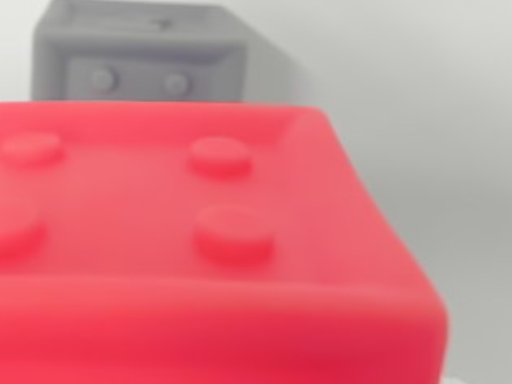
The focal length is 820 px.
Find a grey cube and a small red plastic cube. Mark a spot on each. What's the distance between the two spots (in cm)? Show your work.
Grey cube: at (100, 50), depth ~ 20.6 cm
Small red plastic cube: at (147, 341), depth ~ 7.2 cm
Offset across the image ~ 3.7 cm
Depth offset = 20.6 - 7.2 = 13.4 cm
Total distance = sqrt(offset across the image**2 + depth offset**2) = sqrt(3.7**2 + 13.4**2) = 13.9 cm
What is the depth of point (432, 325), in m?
0.073
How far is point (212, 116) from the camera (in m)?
0.110
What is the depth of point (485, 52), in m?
0.260
